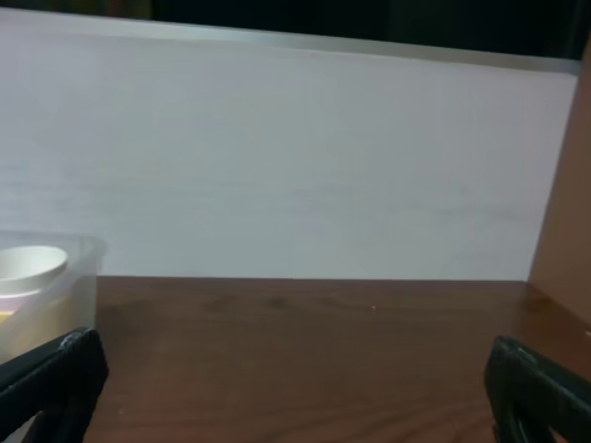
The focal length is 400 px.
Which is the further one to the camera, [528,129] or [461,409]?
[528,129]

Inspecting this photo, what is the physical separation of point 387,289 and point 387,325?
110 millimetres

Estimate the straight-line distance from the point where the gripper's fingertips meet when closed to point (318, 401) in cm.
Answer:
34.0

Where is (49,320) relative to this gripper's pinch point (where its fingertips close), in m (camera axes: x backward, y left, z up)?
(-0.218, 0.194, -0.044)

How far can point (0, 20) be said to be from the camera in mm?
493

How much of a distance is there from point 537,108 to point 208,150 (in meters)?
0.512

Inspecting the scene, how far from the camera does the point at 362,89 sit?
0.580 meters

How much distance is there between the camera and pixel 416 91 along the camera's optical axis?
1.945ft

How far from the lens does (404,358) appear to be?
1.571ft

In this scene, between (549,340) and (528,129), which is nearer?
(549,340)

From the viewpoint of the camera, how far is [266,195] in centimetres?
60.7

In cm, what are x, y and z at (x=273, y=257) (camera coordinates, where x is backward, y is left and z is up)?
(-64.3, 3.5, -5.8)

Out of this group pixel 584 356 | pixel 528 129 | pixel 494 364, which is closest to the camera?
pixel 494 364

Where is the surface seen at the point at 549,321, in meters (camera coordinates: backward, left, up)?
(-0.587, -0.373, -0.147)

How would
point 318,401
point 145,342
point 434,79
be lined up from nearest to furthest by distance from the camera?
point 318,401 < point 145,342 < point 434,79

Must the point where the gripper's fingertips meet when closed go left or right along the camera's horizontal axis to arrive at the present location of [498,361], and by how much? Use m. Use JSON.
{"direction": "right", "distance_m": 0.047}

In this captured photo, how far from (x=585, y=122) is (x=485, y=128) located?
0.145 meters

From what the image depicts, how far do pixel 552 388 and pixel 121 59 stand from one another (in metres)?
0.583

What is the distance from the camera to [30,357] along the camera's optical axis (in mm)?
76

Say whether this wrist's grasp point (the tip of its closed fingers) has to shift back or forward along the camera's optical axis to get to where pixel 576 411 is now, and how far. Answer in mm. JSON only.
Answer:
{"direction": "back", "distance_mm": 29}

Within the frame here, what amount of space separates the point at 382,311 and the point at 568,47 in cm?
50.9

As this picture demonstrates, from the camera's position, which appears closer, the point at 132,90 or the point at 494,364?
the point at 494,364

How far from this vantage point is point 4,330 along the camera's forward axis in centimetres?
24.8

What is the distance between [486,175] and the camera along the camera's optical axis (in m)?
0.647

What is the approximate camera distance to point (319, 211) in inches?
24.70

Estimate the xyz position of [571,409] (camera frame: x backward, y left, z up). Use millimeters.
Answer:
(-67, -46, -31)

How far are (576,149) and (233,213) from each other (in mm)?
541
